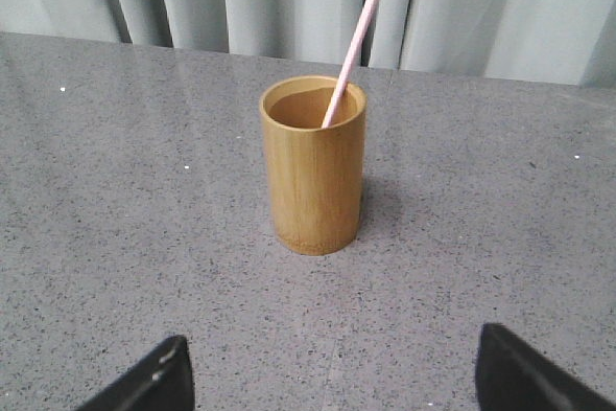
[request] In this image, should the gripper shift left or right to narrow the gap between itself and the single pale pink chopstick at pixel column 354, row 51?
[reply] right
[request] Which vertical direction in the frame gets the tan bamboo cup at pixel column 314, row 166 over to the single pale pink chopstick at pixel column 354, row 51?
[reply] up
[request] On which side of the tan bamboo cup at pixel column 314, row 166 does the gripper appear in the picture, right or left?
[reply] right
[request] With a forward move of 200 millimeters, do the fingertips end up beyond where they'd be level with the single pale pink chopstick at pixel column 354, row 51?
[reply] no
